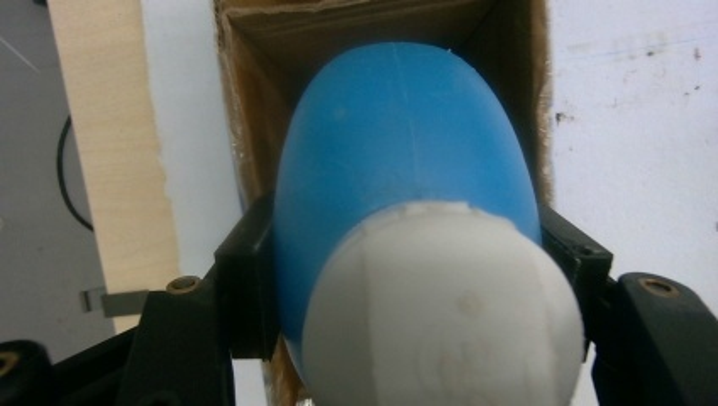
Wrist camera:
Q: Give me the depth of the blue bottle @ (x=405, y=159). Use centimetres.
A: 7.2 centimetres
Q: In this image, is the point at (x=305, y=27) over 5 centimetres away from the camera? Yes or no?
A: yes
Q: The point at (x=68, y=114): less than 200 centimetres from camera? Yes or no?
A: yes
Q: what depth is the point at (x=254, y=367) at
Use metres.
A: 0.300 metres
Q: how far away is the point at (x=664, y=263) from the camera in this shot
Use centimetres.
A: 27.3 centimetres
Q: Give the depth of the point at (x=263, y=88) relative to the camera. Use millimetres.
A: 142 millimetres
